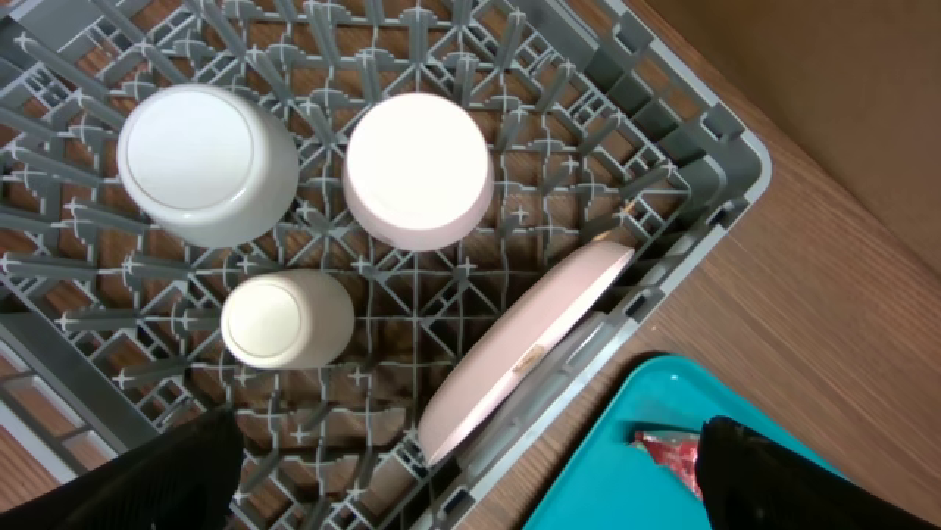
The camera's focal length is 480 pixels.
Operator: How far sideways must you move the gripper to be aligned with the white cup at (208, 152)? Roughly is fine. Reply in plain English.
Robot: For the fingers to line up with the white cup at (208, 152), the hand should shift 17 cm to the left.
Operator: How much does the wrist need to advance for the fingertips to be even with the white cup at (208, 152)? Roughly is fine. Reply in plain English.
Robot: Depth-wise, along the approach, the white cup at (208, 152) lies in front of the fingers by 24 cm.
